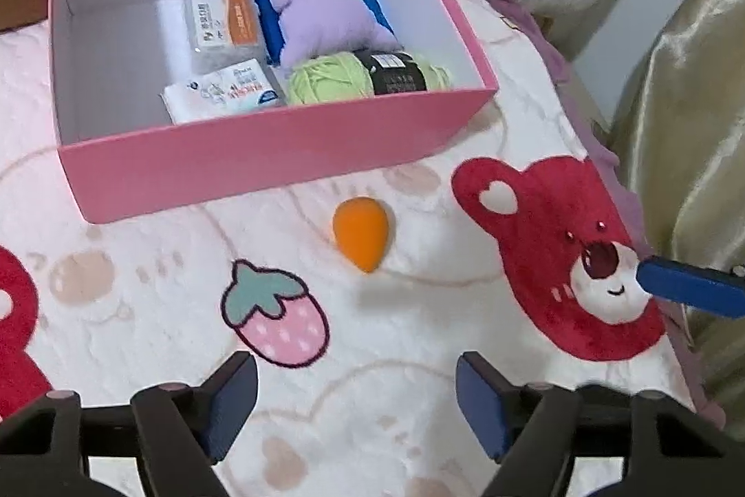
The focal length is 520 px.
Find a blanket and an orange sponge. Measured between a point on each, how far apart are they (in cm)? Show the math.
Blanket: at (141, 259), depth ≈ 32.9 cm
Orange sponge: at (362, 235), depth ≈ 35.8 cm
Difference across the image ≈ 15.1 cm
Depth difference = 35.8 - 32.9 = 2.9 cm
Distance = √(difference across the image² + depth difference²) = √(15.1² + 2.9²) = 15.4 cm
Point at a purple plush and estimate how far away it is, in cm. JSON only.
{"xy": [323, 14], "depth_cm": 37.7}
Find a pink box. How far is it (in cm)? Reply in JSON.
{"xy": [278, 149], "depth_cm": 31.6}
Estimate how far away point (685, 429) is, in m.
0.072
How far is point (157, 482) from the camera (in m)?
0.065
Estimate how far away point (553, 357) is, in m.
0.398
